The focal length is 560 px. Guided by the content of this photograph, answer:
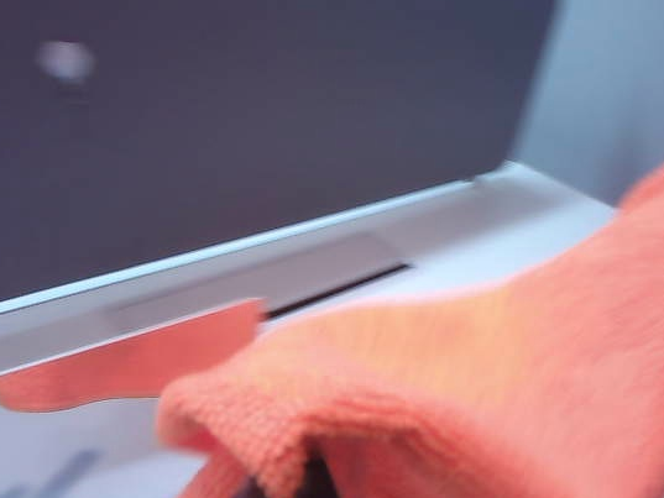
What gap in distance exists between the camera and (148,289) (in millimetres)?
635

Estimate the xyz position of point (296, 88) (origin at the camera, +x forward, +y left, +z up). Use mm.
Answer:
(640, 41, 184)

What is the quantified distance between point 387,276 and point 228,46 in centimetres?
34.1

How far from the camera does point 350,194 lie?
2.624ft

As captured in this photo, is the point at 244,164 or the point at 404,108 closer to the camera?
the point at 244,164

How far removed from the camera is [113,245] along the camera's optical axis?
0.598m

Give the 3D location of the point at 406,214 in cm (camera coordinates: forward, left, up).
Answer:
(88.5, -11.8, 5.5)

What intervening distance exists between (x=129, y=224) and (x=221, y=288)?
12.6 centimetres

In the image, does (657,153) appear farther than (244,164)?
Yes

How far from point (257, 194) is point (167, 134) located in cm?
14.8

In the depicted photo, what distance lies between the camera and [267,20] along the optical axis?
57.5 cm

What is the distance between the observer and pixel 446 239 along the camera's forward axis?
33.01 inches

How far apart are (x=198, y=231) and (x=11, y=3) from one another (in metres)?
0.297

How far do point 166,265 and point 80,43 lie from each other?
27.3cm

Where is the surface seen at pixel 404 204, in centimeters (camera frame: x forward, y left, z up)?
(91.5, -12.0, 7.3)

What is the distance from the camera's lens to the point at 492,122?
0.936m

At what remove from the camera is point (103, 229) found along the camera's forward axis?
58.0cm

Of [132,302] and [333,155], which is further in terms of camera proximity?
[333,155]

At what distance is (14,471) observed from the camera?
43.3cm

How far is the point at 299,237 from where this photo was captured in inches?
30.56

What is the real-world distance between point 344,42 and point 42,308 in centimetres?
43.8

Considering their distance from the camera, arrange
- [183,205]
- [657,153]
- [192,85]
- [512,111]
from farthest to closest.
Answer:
[657,153], [512,111], [183,205], [192,85]

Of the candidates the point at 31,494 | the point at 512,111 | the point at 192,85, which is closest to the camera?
the point at 31,494
